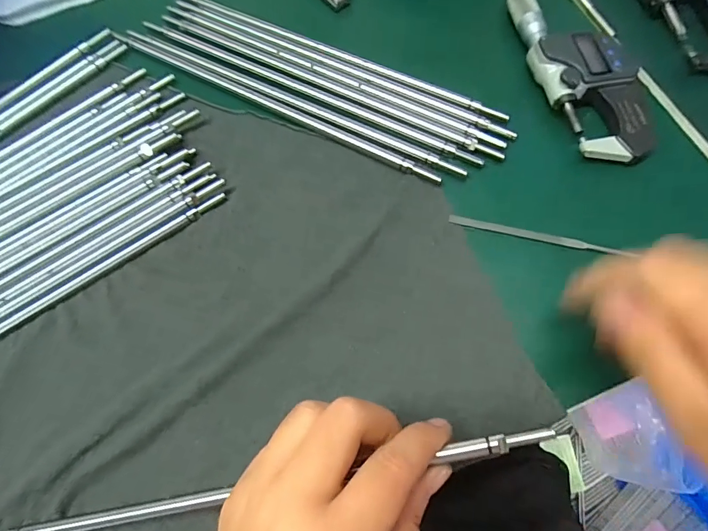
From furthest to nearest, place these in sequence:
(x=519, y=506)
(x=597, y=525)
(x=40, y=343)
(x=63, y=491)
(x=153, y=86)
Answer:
(x=597, y=525)
(x=519, y=506)
(x=153, y=86)
(x=40, y=343)
(x=63, y=491)

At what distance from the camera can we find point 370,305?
0.238 m

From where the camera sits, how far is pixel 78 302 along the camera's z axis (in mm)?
255

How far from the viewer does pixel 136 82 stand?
0.998 feet

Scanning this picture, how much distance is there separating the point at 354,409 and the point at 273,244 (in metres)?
0.126

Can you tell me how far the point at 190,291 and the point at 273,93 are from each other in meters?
0.149

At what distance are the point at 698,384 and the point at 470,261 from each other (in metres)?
0.120

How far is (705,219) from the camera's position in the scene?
0.787 ft

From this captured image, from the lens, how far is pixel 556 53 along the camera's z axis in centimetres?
25.9

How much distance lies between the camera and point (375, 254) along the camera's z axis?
0.248m

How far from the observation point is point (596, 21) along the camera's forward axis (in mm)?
292

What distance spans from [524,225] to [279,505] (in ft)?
0.667

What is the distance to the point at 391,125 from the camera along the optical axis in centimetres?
27.4

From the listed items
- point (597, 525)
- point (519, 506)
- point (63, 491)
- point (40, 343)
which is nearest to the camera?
point (63, 491)

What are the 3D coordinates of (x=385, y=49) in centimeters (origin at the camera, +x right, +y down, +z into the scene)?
(4.2, -28.9, 55.0)

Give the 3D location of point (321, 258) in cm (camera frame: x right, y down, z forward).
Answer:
(-1.9, -0.4, 24.7)

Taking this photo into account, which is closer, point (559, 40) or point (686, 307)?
point (686, 307)

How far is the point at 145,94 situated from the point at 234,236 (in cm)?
13.5

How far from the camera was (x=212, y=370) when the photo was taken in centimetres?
23.1

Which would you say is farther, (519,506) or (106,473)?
(519,506)

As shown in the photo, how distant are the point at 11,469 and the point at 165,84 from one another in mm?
256

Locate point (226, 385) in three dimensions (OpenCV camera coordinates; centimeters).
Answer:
(-7.0, 6.6, 22.9)
